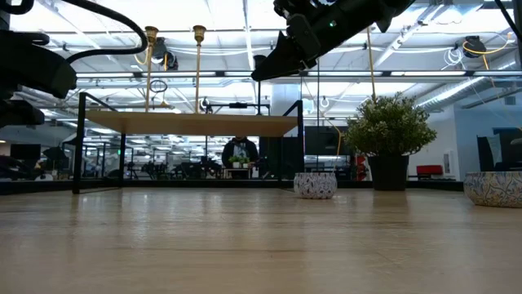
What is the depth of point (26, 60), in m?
0.24
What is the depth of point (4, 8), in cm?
26.1
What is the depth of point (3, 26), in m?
0.26
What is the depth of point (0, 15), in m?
0.26
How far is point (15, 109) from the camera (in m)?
0.31
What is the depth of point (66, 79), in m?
0.27
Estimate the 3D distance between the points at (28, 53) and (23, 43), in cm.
1.0
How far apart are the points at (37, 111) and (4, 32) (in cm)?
8.8
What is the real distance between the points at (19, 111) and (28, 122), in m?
0.01
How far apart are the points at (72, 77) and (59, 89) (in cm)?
2.1
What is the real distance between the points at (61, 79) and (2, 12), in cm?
8.4
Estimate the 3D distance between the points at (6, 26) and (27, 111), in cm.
8.7
